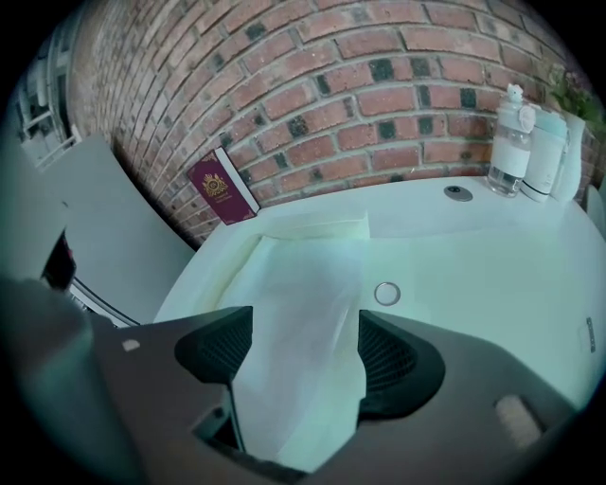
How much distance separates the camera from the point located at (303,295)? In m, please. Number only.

0.184

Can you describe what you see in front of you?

A dark gripper is held over a white tabletop against a brick wall, with a maroon booklet leaning on the wall, a translucent item between the jaws, and bottles and a plant on the right.

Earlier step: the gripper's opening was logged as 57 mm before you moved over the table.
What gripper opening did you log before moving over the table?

The gripper opening was logged as 57 mm.

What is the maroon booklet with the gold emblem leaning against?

The brick wall.

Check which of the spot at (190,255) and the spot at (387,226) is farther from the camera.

spot at (190,255)

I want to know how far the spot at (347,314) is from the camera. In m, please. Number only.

0.145

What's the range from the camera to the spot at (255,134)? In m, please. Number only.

0.279

